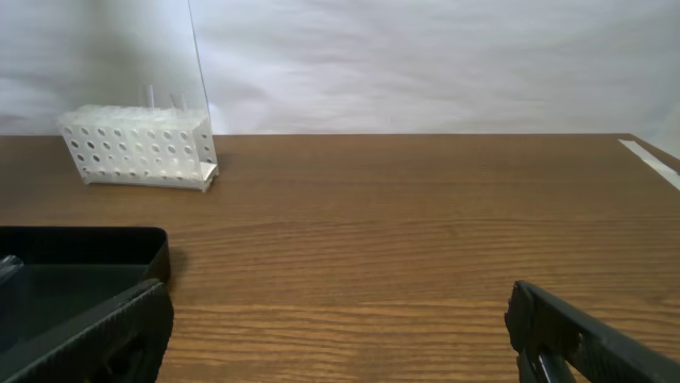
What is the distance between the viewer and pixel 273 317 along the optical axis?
0.29 m

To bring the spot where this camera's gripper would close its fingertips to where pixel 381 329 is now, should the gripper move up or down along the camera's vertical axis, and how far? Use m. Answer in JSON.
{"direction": "down", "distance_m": 0.082}

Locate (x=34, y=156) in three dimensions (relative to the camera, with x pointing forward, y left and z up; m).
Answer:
(0.544, 0.484, 0.061)

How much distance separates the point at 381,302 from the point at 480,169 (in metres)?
0.30

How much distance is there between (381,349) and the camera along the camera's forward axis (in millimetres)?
272

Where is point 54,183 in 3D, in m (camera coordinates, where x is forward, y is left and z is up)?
(0.478, 0.397, 0.016)

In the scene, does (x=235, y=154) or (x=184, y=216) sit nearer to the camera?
(x=184, y=216)

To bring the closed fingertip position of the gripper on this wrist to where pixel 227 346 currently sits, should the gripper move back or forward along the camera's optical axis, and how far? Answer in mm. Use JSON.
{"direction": "forward", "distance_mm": 174}

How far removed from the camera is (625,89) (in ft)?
1.96

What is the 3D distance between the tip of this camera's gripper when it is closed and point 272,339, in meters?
0.21

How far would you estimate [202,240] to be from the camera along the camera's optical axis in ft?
1.24

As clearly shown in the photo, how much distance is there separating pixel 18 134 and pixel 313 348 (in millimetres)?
693

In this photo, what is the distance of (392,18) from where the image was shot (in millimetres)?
528

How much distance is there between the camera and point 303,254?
36.3 cm

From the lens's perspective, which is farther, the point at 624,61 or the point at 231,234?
the point at 624,61

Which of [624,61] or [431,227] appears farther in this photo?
[624,61]

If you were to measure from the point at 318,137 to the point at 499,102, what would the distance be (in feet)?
1.06

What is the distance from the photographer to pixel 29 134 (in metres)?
0.62

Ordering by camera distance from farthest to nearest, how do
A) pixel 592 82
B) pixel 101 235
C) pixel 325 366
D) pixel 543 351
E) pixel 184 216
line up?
pixel 592 82, pixel 184 216, pixel 101 235, pixel 325 366, pixel 543 351

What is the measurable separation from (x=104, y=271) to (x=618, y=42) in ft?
2.56

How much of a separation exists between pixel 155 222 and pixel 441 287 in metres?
0.33

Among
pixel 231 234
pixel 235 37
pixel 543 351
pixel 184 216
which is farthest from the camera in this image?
pixel 235 37

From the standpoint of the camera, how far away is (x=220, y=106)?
59.7cm

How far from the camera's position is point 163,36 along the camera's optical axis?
1.752 ft

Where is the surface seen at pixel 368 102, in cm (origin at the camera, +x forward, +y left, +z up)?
(60.0, -4.8, 16.0)

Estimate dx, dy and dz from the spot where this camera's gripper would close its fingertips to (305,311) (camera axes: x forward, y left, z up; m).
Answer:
(0.205, 0.031, -0.072)

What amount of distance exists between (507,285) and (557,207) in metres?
0.18
